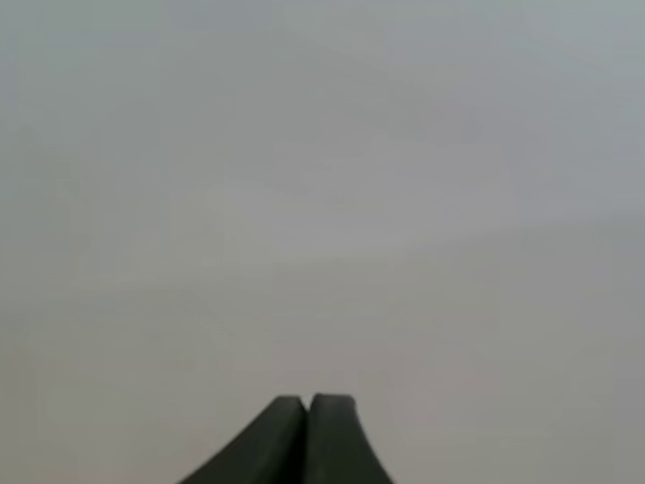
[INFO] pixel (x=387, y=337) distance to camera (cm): 29.9
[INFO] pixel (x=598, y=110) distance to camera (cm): 21.4
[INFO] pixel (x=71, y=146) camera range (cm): 28.4
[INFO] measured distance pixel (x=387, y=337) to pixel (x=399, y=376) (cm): 2.4
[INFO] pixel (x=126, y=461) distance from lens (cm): 42.1
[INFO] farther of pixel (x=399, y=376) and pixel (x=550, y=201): pixel (x=399, y=376)
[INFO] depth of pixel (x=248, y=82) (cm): 24.4
